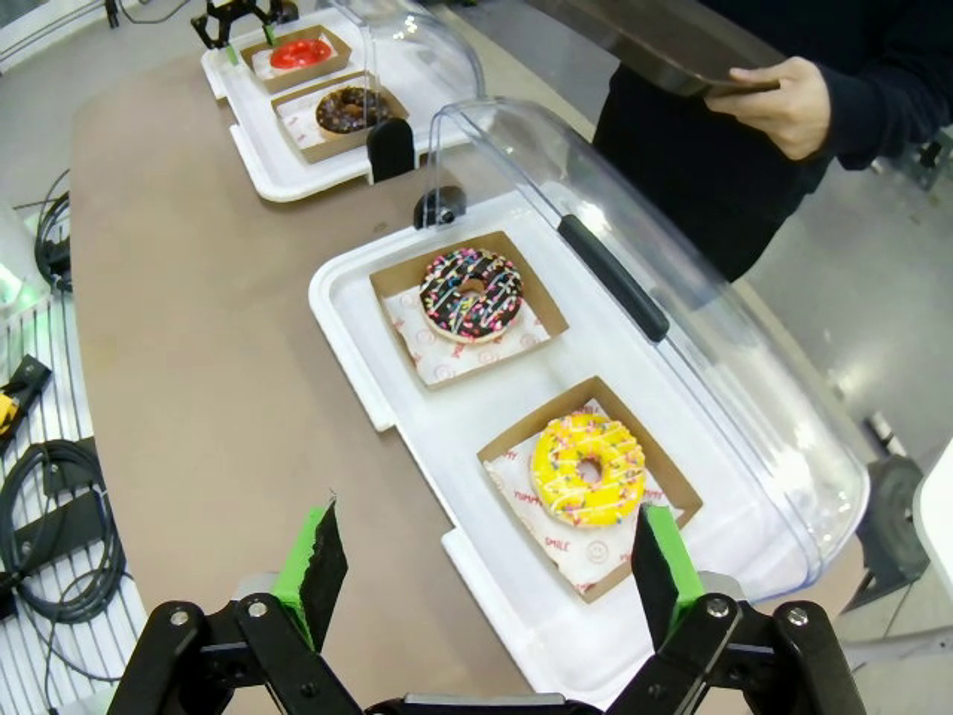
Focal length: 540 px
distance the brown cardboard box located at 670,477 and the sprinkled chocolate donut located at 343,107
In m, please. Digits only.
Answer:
0.560
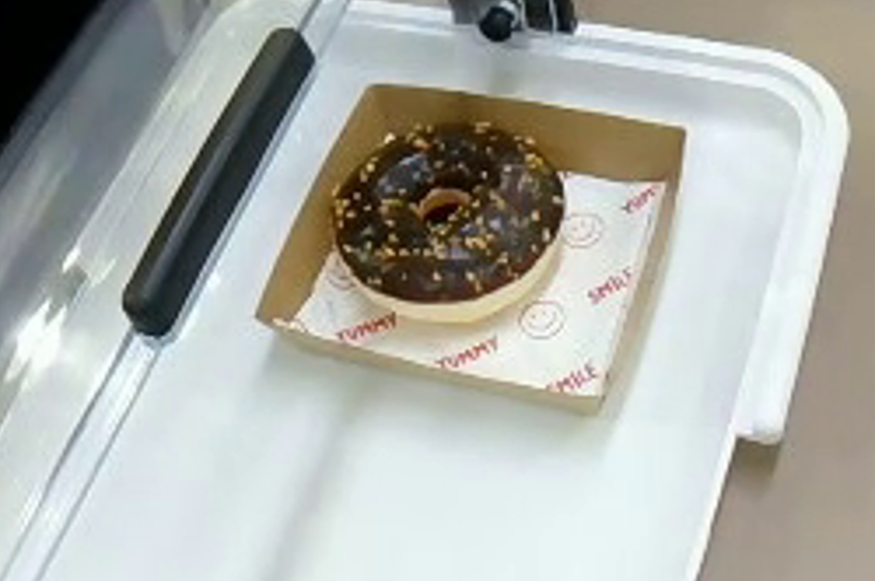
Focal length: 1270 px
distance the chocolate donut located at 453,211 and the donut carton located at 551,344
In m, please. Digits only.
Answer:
0.065
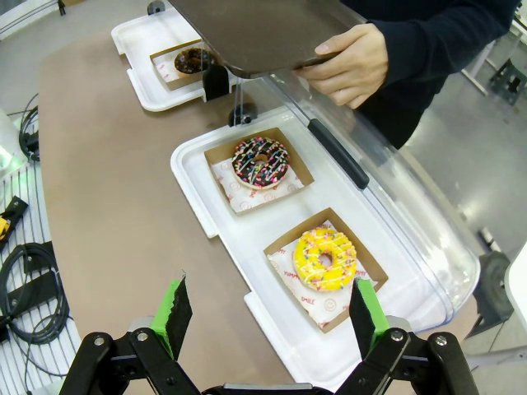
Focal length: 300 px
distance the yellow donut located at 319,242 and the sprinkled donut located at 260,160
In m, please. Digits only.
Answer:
0.163
